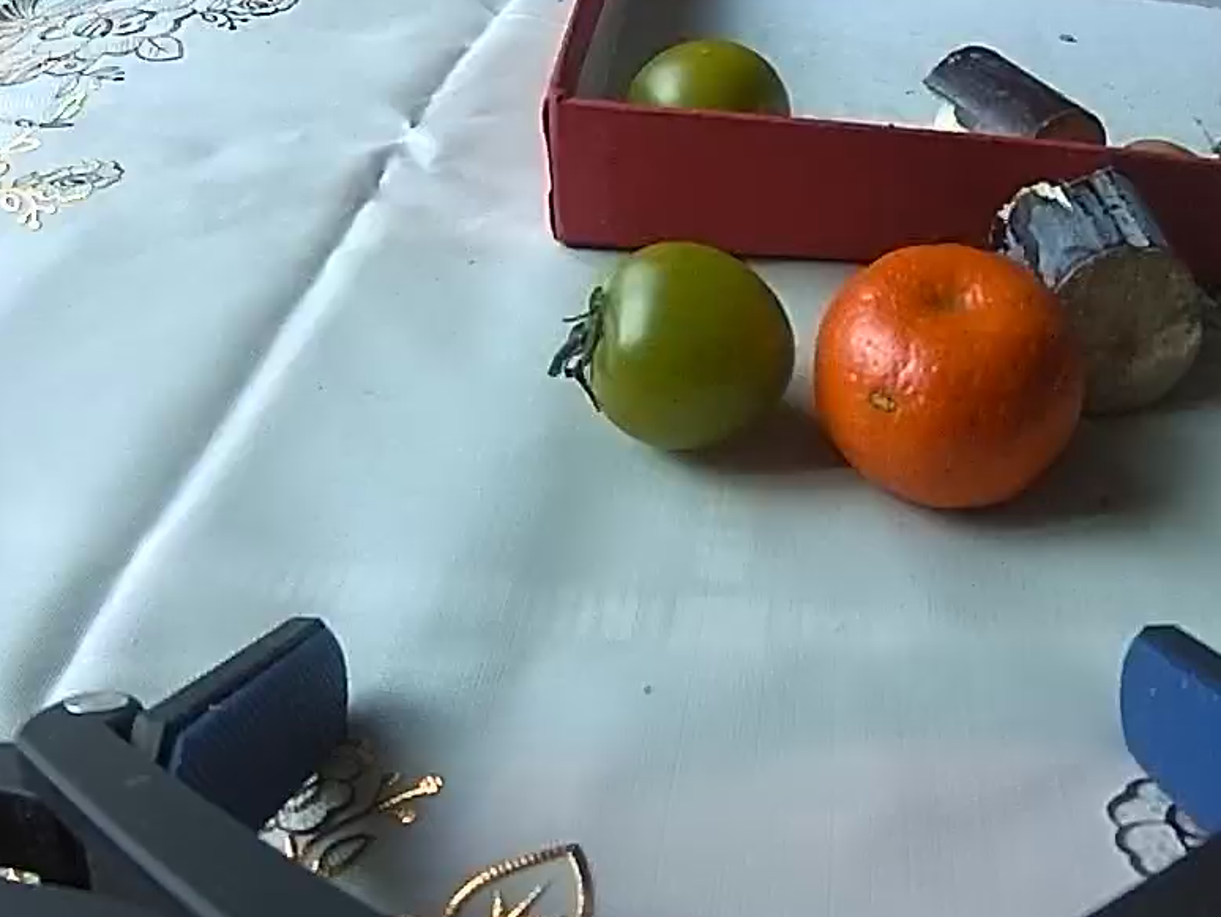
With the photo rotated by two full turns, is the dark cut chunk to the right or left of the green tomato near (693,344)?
right
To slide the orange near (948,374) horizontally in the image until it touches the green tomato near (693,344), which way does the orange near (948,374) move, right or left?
left
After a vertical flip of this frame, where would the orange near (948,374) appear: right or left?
right
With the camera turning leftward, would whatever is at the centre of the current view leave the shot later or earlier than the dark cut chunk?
later
